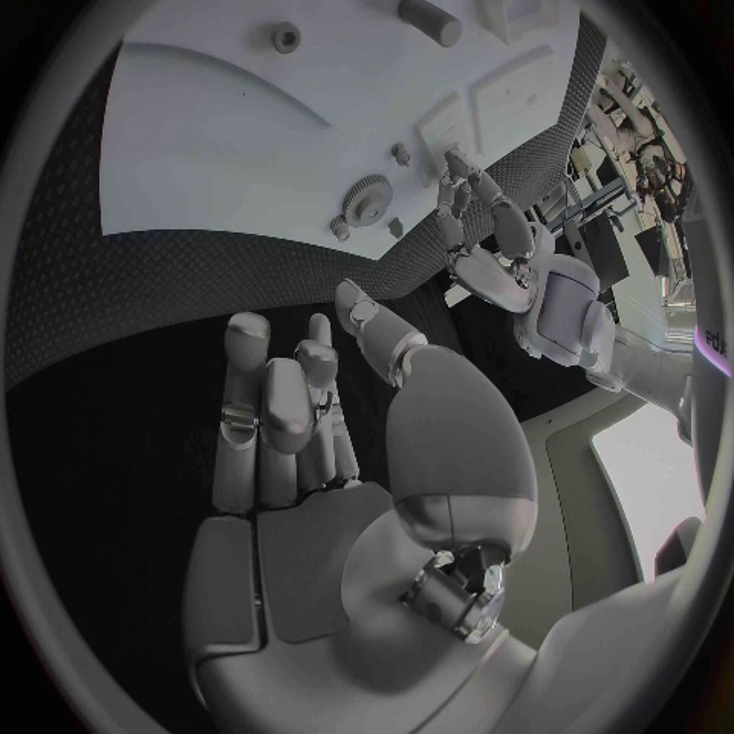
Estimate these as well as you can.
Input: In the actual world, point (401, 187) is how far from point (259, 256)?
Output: 18.3 cm
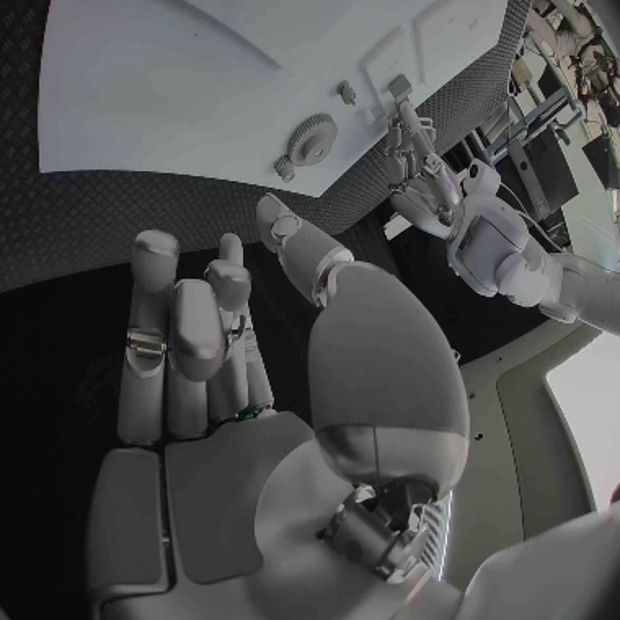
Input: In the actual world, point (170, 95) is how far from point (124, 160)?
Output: 5.5 cm
